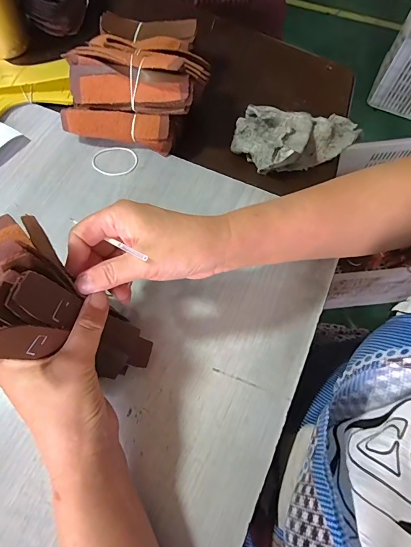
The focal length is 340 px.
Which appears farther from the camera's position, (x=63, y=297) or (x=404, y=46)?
(x=404, y=46)

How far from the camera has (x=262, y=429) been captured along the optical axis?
0.31 meters

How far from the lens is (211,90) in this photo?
474 millimetres

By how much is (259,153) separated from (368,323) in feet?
3.08

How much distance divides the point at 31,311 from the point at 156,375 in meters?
0.14

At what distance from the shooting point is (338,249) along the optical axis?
12.96 inches

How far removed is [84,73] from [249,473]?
42.5 centimetres

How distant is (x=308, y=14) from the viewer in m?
1.75

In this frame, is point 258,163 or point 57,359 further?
point 258,163

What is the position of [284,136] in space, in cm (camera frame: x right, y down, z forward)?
(9.4, -16.5, 41.3)

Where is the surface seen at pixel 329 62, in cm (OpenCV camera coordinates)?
(17.8, -30.7, 50.3)

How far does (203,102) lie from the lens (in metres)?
0.47

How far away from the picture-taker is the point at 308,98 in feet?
1.59

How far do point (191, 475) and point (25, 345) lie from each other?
0.17 m

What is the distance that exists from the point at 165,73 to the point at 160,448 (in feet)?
1.21

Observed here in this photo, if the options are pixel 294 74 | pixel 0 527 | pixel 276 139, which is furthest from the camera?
pixel 294 74

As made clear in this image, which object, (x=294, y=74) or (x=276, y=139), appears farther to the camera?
(x=294, y=74)

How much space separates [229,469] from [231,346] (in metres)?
0.10

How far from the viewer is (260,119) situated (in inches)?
16.58

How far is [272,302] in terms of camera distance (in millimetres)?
353

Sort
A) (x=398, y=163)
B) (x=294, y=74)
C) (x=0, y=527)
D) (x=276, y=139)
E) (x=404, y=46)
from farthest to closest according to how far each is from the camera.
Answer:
(x=404, y=46), (x=294, y=74), (x=276, y=139), (x=398, y=163), (x=0, y=527)

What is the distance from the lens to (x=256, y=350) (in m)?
0.34

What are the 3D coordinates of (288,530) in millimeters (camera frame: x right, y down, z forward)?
(54, 171, 241)
